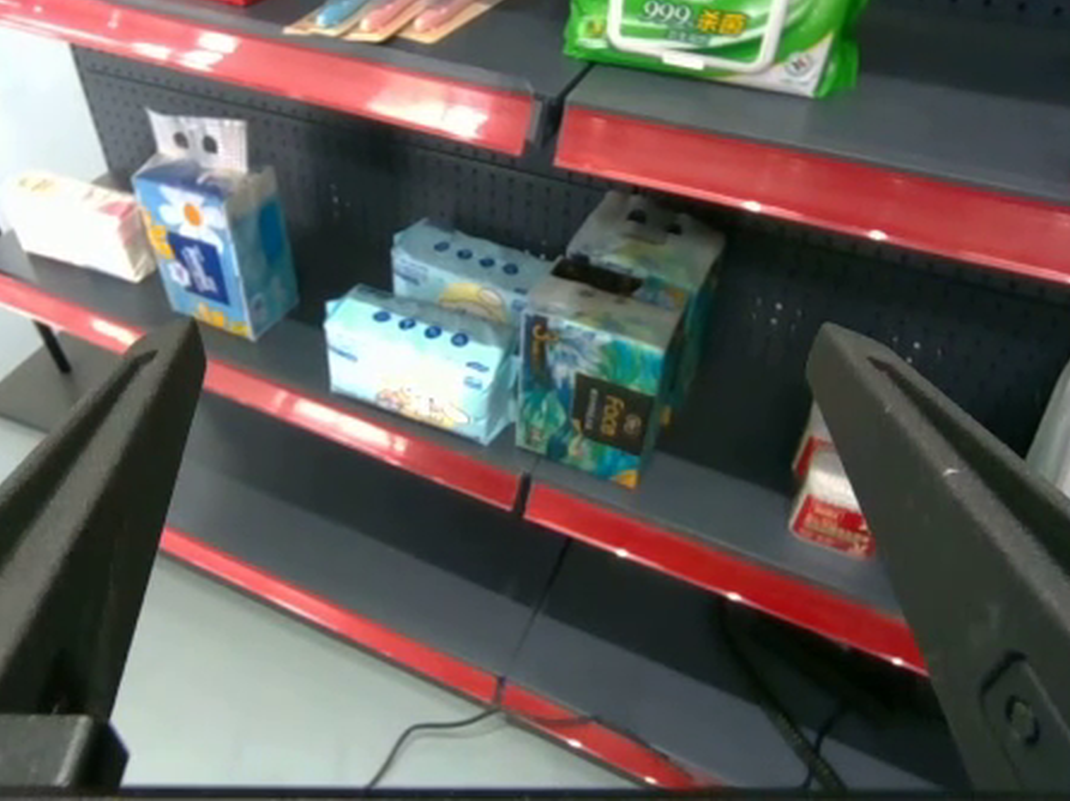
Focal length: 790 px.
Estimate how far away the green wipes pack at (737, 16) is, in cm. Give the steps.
Real size: about 18.7 cm
Edge pixels: (572, 16), (857, 16)
Size in the image = 857 - 572 = 285 px
Depth = focal length * real size / size in the image = 790 * 18.7 / 285 = 51.8 cm
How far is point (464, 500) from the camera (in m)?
1.206
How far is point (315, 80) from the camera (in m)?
0.597
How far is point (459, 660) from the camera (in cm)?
103.9
